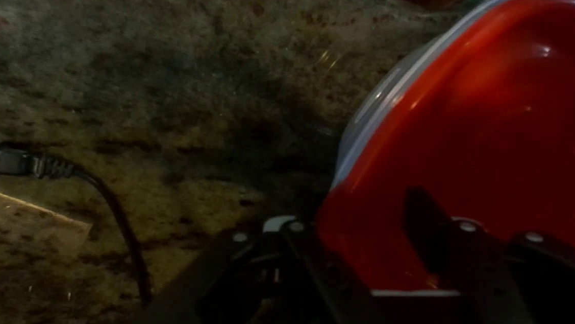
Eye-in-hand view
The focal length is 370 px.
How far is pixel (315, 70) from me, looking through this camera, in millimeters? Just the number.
230
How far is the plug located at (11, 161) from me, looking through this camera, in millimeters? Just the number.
195
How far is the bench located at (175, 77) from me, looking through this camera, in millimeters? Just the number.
215
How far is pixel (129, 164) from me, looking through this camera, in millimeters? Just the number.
228
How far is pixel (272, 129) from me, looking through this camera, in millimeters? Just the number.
238
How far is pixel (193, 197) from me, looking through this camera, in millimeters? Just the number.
245
